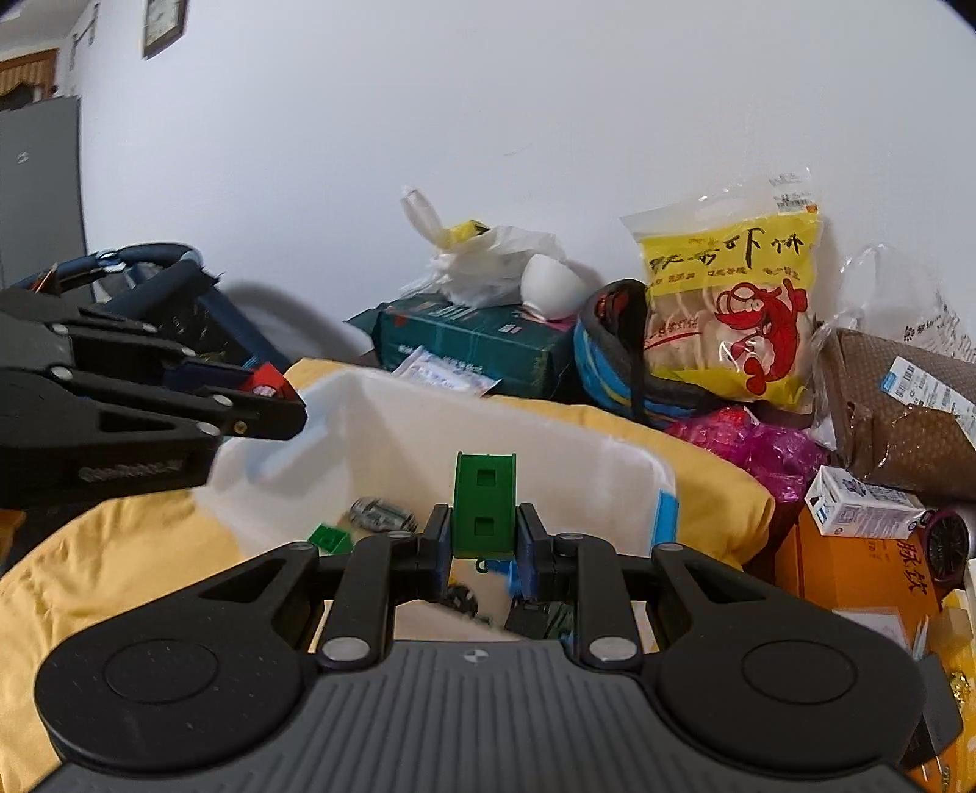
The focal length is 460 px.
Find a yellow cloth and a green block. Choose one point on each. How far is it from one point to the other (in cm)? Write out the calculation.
Yellow cloth: at (137, 549), depth: about 32.6 cm
Green block: at (482, 516), depth: about 14.3 cm
Offset across the image: about 34.1 cm
Depth offset = 32.6 - 14.3 = 18.3 cm
Straight-line distance = sqrt(offset across the image^2 + depth offset^2) = sqrt(34.1^2 + 18.3^2) = 38.7 cm
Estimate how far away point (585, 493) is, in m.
0.326
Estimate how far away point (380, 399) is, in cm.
36.8
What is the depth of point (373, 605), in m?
0.072
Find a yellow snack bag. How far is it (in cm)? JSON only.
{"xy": [730, 320], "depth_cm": 44.4}
